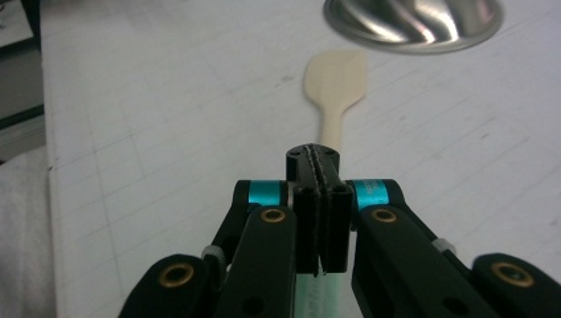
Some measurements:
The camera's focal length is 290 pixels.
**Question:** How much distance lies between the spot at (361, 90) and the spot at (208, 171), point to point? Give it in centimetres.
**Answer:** roughly 11.2 centimetres

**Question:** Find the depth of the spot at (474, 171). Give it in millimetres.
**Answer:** roughly 145 millimetres

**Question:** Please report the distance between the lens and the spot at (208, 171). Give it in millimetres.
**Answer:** roughly 163 millimetres

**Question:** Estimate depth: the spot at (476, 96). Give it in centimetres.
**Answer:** roughly 17.7 centimetres

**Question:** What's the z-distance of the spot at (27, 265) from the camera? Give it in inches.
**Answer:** roughly 9.0 inches

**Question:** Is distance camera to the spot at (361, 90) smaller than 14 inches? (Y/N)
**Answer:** Y

